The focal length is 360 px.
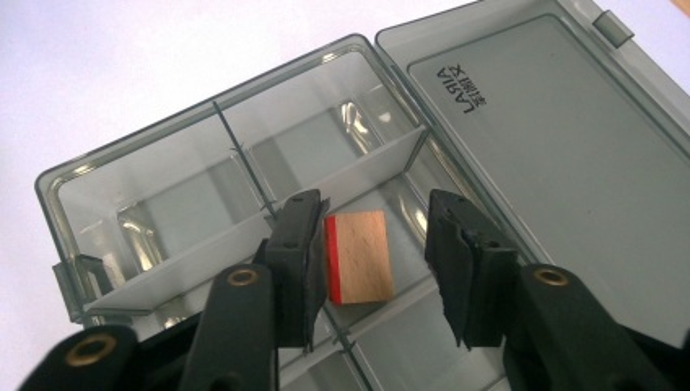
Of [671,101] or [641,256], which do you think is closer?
[641,256]

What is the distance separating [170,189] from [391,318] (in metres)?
0.114

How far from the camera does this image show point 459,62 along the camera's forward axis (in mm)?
173

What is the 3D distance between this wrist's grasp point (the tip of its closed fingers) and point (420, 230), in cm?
5.5

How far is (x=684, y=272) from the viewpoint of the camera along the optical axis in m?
0.155

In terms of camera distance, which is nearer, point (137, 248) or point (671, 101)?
point (137, 248)

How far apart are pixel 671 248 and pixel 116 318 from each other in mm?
230

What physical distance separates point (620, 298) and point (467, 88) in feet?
0.373

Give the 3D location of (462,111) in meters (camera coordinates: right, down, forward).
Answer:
(0.055, -0.039, 0.165)

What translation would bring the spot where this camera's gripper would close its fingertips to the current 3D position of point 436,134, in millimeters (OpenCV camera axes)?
(25, -29, 19)

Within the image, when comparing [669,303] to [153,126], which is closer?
[153,126]

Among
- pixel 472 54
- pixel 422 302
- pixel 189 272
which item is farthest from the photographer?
pixel 472 54

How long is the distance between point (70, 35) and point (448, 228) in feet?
0.724

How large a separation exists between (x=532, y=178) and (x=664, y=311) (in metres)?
0.076

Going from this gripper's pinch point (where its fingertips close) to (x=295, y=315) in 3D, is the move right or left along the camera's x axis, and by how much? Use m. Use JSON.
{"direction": "left", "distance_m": 0.018}

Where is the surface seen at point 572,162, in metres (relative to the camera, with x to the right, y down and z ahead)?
(0.109, -0.016, 0.168)

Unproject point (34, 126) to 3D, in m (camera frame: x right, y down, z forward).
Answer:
(-0.150, -0.033, 0.170)

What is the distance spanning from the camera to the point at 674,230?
161 mm

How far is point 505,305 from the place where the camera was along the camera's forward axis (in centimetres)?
7.3

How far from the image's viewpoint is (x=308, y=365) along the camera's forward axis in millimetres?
136

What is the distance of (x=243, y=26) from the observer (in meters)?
0.194

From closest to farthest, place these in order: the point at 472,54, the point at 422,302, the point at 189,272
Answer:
the point at 189,272 → the point at 422,302 → the point at 472,54

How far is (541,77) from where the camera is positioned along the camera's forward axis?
0.182 metres

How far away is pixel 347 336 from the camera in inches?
5.62

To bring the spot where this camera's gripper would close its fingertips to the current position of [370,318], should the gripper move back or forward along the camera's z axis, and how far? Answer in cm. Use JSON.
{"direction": "forward", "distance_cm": 3.4}

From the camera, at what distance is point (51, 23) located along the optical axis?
7.45 inches

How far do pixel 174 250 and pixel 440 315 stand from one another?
0.117 m
